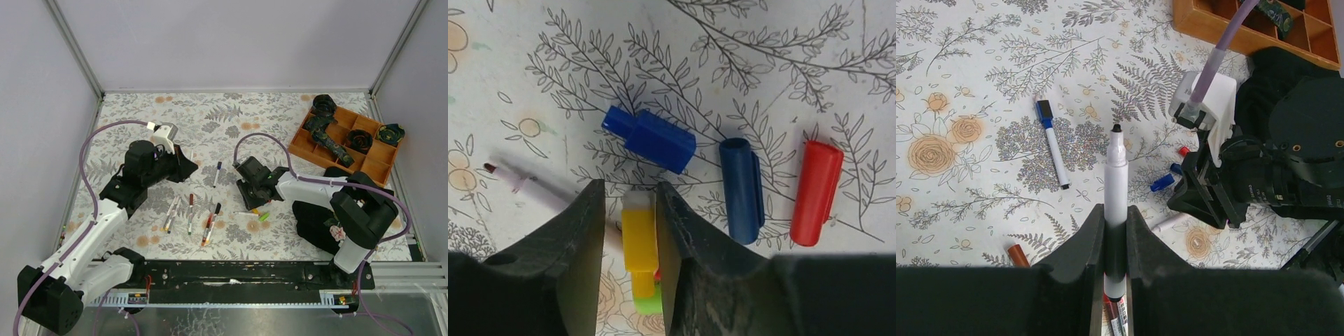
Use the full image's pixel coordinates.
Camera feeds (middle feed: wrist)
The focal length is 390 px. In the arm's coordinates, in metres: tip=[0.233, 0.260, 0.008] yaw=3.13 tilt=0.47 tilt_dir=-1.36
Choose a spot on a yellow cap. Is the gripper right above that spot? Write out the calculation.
Yellow cap: pixel (640, 238)
Where the gripper would land: (629, 186)
Offset right in the image ≈ 0.006 m
Offset up in the image ≈ -0.015 m
Image right, in the arm's axes = (cos(yaw), sin(yaw)) = (cos(3.13), sin(3.13)) = (-1.000, 0.012)
Image up, in the arm's axes = (-sin(yaw), cos(yaw)) = (-0.012, -1.000)
Move = offset right * image right + offset up * image up = 0.006 * (-1.000, 0.012) + (-0.015) * (-0.012, -1.000) = (-0.006, 0.015) m
Target = tip + move = (0.233, 0.260) + (-0.006, 0.015) = (0.227, 0.275) m
Distance to move = sqrt((-0.006)^2 + 0.015^2) = 0.016 m
Lined up (within 0.02 m)? 0.016 < 0.02, so yes
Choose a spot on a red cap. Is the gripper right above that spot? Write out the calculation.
Red cap: pixel (816, 191)
Where the gripper would land: (629, 186)
Offset right in the image ≈ 0.068 m
Offset up in the image ≈ 0.004 m
Image right, in the arm's axes = (cos(yaw), sin(yaw)) = (cos(3.13), sin(3.13)) = (-1.000, 0.012)
Image up, in the arm's axes = (-sin(yaw), cos(yaw)) = (-0.012, -1.000)
Move = offset right * image right + offset up * image up = 0.068 * (-1.000, 0.012) + 0.004 * (-0.012, -1.000) = (-0.068, -0.003) m
Target = tip + move = (0.233, 0.260) + (-0.068, -0.003) = (0.165, 0.257) m
Distance to move = sqrt((-0.068)^2 + (-0.003)^2) = 0.068 m
Lined up (within 0.02 m)? 0.068 >= 0.02, so no
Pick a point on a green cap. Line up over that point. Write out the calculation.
Green cap: pixel (647, 307)
Where the gripper would land: (629, 186)
Offset right in the image ≈ 0.009 m
Offset up in the image ≈ -0.059 m
Image right, in the arm's axes = (cos(yaw), sin(yaw)) = (cos(3.13), sin(3.13)) = (-1.000, 0.012)
Image up, in the arm's axes = (-sin(yaw), cos(yaw)) = (-0.012, -1.000)
Move = offset right * image right + offset up * image up = 0.009 * (-1.000, 0.012) + (-0.059) * (-0.012, -1.000) = (-0.008, 0.059) m
Target = tip + move = (0.233, 0.260) + (-0.008, 0.059) = (0.225, 0.319) m
Distance to move = sqrt((-0.008)^2 + 0.059^2) = 0.060 m
Lined up before the move (within 0.02 m)? 0.060 >= 0.02, so no
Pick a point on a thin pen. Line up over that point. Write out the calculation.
Thin pen: pixel (519, 180)
Where the gripper would land: (629, 186)
Offset right in the image ≈ -0.046 m
Offset up in the image ≈ -0.003 m
Image right, in the arm's axes = (cos(yaw), sin(yaw)) = (cos(3.13), sin(3.13)) = (-1.000, 0.012)
Image up, in the arm's axes = (-sin(yaw), cos(yaw)) = (-0.012, -1.000)
Move = offset right * image right + offset up * image up = -0.046 * (-1.000, 0.012) + (-0.003) * (-0.012, -1.000) = (0.046, 0.002) m
Target = tip + move = (0.233, 0.260) + (0.046, 0.002) = (0.279, 0.262) m
Distance to move = sqrt(0.046^2 + 0.002^2) = 0.046 m
Lined up before the move (within 0.02 m)? 0.046 >= 0.02, so no
